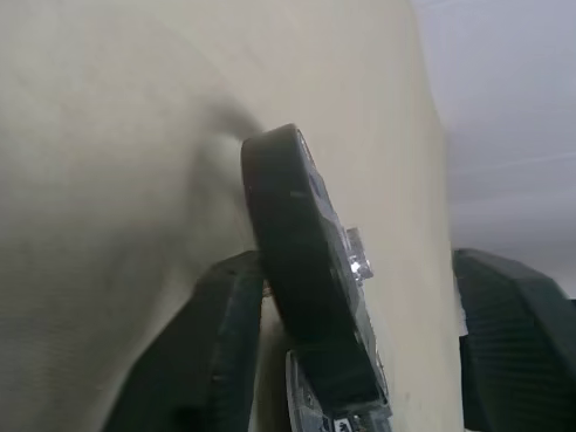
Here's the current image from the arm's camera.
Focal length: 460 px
Please tell me the depth of the rotor located at (296, 256) as seen from the camera.
(A) 99 mm
(B) 57 mm
A

Please tell me the depth of the spot at (228, 334) as seen from the camera.
(A) 16 mm
(B) 35 mm
(C) 73 mm
(D) 8 mm
C

Please tell me the depth of the spot at (1, 101) as seen from the camera.
(A) 609 mm
(B) 310 mm
(C) 158 mm
(D) 80 mm
D

Please tell me the depth of the spot at (103, 320) as seen from the camera.
(A) 87 mm
(B) 172 mm
(C) 122 mm
(D) 62 mm
A

Please tell me the depth of the spot at (193, 241) as seen from the camera.
(A) 117 mm
(B) 181 mm
(C) 48 mm
(D) 75 mm
A

Please tell me the depth of the spot at (175, 207) as seen from the camera.
(A) 274 mm
(B) 113 mm
(C) 426 mm
(D) 176 mm
B

How far is the spot at (193, 241) to the rotor located at (296, 256)?
(A) 198 mm
(B) 107 mm
(C) 31 mm
(D) 58 mm
C

